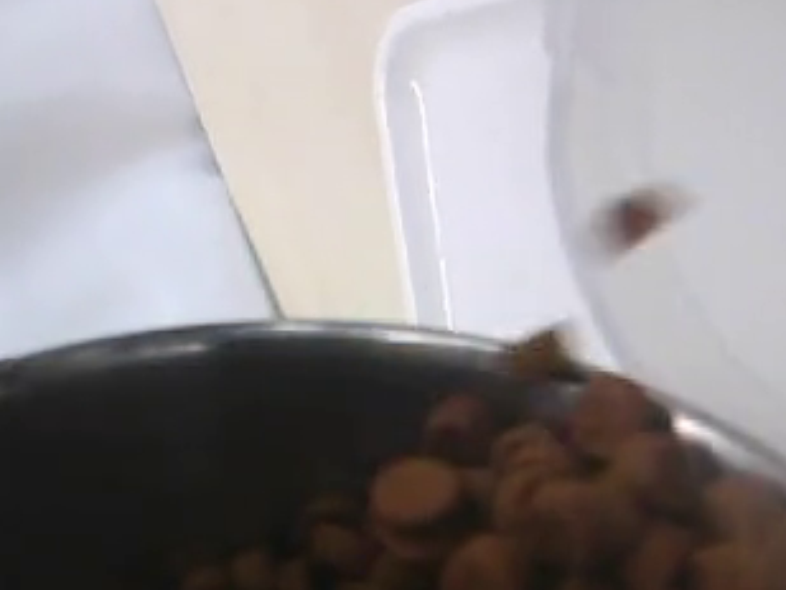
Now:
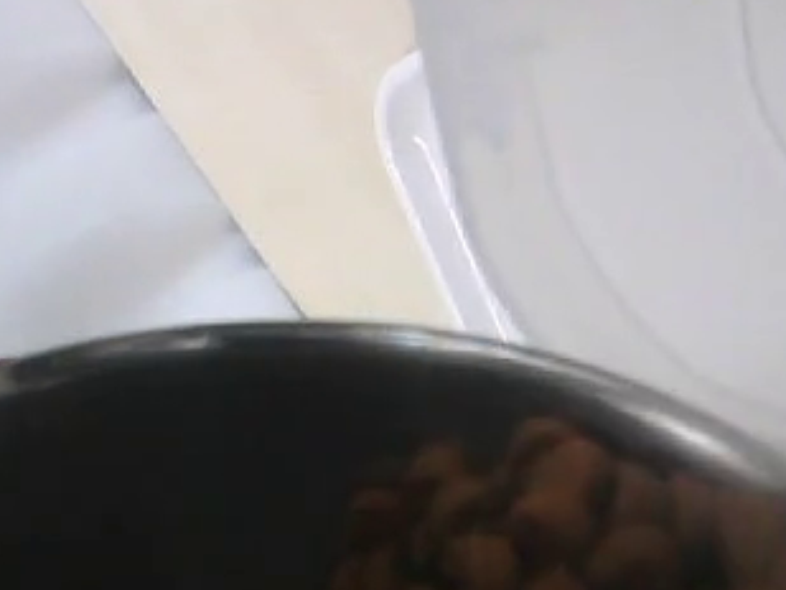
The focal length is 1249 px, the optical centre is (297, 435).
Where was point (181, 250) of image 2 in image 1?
[141, 137]
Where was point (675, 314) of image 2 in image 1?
[730, 301]
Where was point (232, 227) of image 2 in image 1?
[197, 128]
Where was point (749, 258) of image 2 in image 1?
out of view
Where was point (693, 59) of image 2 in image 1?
out of view
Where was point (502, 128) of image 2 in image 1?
[618, 75]
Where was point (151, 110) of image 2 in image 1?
out of view
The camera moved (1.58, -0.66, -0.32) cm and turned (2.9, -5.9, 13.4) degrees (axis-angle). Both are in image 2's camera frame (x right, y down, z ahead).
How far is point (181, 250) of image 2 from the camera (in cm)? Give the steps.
Same point in image 1: (141, 137)
Lens distortion: small
Corrected for the turn = (141, 137) rotated by (-2.9, 5.9, -13.4) degrees = (214, 234)
Disparity in x = 214 - 181 = 33 px
Pixels from centre = 214 - 297 = -83 px
Depth = (focal length · move right - pixels from centre · move ahead) / disparity = (1249 · 1.58 - (-83) · (-0.32)) / 33 = (1973.42 - 26.56) / 33 = 1946.86 / 33 = 59.0 cm
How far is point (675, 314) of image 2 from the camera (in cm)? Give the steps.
Same point in image 1: (730, 301)
Lens distortion: small
Corrected for the turn = (730, 301) rotated by (-2.9, 5.9, -13.4) degrees = (838, 245)
Disparity in x = 838 - 675 = 163 px
Pixels from centre = 838 - 297 = 541 px
Depth = (focal length · move right - pixels from centre · move ahead) / disparity = (1249 · 1.58 - 541 · (-0.32)) / 163 = (1973.42 - (-173.12)) / 163 = 2146.54 / 163 = 13.2 cm
